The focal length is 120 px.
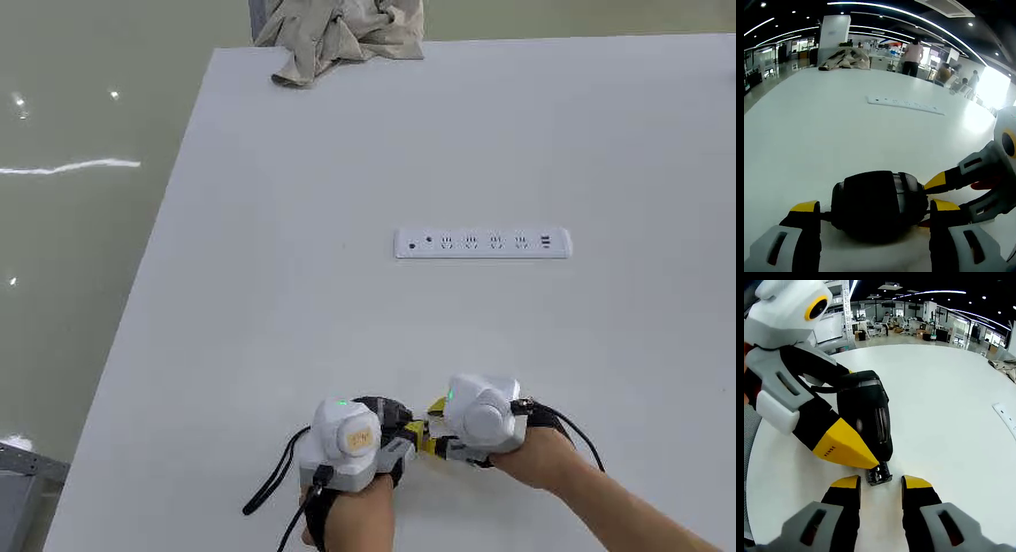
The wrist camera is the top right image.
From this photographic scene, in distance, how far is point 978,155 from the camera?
0.380ft

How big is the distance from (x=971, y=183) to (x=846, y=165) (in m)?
0.181

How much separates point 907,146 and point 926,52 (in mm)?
3937

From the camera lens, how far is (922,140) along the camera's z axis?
262 millimetres

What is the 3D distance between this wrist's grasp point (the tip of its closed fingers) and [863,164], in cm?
8.3

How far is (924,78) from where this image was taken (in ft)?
9.838

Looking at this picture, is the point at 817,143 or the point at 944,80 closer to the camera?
the point at 817,143

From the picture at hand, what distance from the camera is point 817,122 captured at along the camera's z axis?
238 millimetres

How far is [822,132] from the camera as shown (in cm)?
21.8

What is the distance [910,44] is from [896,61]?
717 millimetres

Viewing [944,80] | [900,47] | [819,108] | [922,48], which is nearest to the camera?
[819,108]

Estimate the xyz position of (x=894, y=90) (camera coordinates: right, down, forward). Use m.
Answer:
(0.063, -0.191, 0.480)

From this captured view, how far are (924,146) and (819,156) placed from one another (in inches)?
8.20

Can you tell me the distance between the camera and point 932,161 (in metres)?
0.219

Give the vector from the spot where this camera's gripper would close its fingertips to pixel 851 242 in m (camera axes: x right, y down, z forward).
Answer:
(-0.038, 0.056, -0.016)

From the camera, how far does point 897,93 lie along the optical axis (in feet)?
1.528

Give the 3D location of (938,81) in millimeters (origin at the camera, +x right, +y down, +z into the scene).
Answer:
(1465, -1388, 2553)

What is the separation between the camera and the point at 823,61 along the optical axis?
80.4cm

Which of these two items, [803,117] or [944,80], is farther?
[944,80]

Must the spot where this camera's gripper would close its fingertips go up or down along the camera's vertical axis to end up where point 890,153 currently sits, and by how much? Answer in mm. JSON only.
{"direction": "up", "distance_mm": 35}

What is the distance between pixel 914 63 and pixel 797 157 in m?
3.023

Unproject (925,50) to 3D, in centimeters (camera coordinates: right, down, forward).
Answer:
(139.4, -266.0, 279.0)

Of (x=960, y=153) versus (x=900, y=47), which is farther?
(x=900, y=47)

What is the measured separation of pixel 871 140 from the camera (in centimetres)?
22.9

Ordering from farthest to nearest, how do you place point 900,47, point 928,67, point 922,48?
point 900,47, point 928,67, point 922,48

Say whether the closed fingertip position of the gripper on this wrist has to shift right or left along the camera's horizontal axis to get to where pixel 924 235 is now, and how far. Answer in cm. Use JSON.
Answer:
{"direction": "right", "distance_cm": 5.6}

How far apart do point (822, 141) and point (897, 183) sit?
173 millimetres
